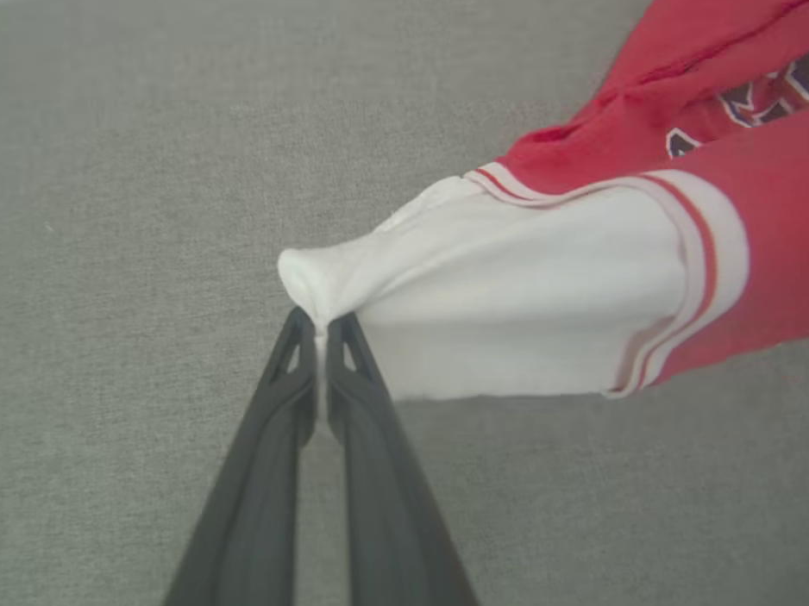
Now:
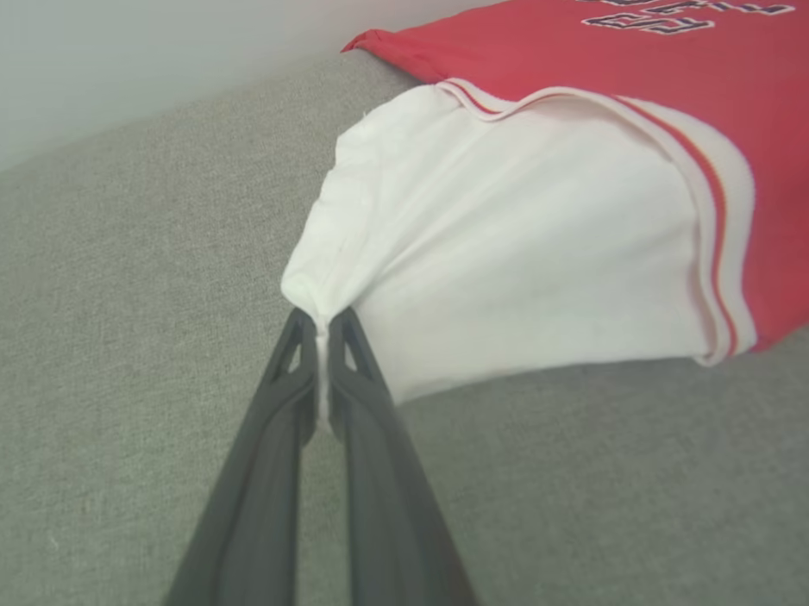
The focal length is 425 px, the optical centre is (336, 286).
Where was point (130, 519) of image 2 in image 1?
[105, 217]
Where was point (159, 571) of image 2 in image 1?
[122, 245]
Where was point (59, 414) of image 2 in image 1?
[58, 156]
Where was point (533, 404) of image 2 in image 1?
[384, 170]
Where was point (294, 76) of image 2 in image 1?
out of view
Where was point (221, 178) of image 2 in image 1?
[198, 12]
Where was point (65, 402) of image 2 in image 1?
[63, 149]
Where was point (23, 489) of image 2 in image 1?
[28, 200]
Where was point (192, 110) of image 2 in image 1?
out of view
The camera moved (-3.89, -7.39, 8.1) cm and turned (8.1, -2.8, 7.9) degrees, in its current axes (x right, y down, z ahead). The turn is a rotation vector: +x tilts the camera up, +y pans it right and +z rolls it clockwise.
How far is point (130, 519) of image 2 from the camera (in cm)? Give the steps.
In image 1: (105, 217)
Lens distortion: small
Without the rotation = (105, 217) rotated by (-8.1, 2.8, -7.9) degrees = (130, 308)
Shift in y = 308 - 519 = -211 px
Pixels from centre = 308 - 286 = 22 px
Depth = (focal length × move down - pixels from centre × move ahead) / shift = (425 × (-7.39) - 22 × 8.1) / (-211) = (-3140.75 - 178.2) / (-211) = -3318.95 / (-211) = 15.7 cm
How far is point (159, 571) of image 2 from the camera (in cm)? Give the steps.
In image 1: (122, 245)
Lens distortion: too large to triangulate
Depth ≈ 14.3 cm
